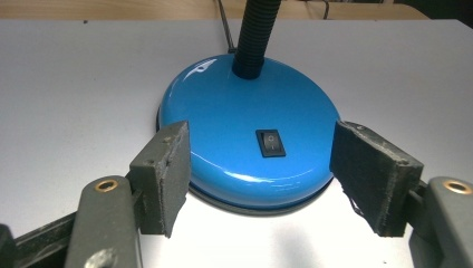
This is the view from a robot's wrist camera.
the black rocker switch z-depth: 15 cm.
